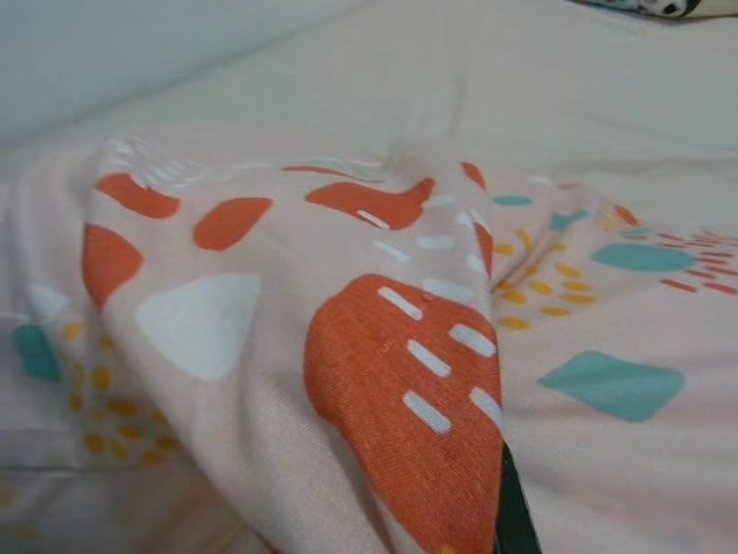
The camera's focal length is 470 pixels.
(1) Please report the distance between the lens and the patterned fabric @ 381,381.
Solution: Depth: 8.0 centimetres.
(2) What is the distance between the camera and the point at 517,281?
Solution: That's 14.1 centimetres.
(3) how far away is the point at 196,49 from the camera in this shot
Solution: About 73.0 centimetres.
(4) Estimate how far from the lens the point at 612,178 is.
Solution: Around 47.0 centimetres.
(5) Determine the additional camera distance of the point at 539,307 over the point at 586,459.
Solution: The point at 539,307 sits 3.5 centimetres further back.
